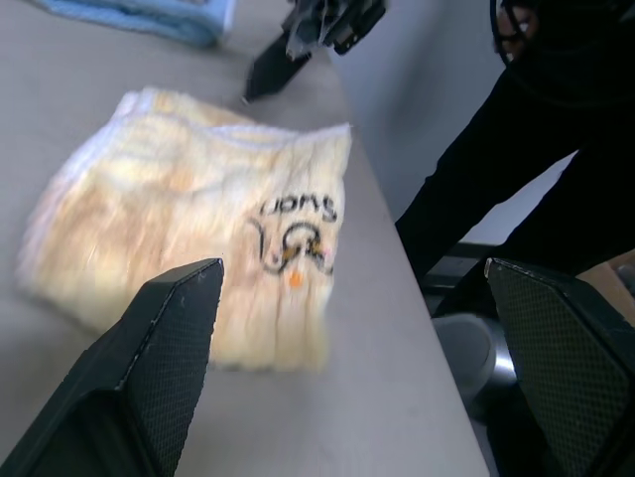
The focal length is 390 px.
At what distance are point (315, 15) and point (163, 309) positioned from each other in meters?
0.268

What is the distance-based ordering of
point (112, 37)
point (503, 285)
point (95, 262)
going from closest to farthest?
point (503, 285), point (95, 262), point (112, 37)

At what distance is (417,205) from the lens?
2.805 feet

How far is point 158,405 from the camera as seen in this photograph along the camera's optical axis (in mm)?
66

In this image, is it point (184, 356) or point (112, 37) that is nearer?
point (184, 356)

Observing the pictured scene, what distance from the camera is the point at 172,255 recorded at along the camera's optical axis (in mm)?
160

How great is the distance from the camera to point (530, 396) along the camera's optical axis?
8.2 centimetres

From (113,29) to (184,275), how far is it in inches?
14.77

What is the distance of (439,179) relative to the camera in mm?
797

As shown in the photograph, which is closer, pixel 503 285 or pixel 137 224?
pixel 503 285

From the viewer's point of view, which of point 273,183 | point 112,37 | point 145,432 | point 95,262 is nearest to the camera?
point 145,432

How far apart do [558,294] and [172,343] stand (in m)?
0.073

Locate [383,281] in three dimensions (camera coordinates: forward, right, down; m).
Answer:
(0.226, 0.038, 0.024)

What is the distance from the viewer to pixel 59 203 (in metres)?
0.154

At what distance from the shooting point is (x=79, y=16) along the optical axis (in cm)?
34.6

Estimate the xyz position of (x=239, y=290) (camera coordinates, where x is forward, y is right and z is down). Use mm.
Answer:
(166, -33, 21)

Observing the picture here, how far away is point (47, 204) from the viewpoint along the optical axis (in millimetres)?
156

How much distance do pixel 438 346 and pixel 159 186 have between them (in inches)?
6.26

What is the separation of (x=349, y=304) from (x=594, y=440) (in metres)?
0.146

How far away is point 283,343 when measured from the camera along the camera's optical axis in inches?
6.57

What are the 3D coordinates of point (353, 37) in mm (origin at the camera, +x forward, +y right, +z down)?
(276, 26, -145)

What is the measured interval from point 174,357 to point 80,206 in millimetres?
114

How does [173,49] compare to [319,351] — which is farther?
[173,49]
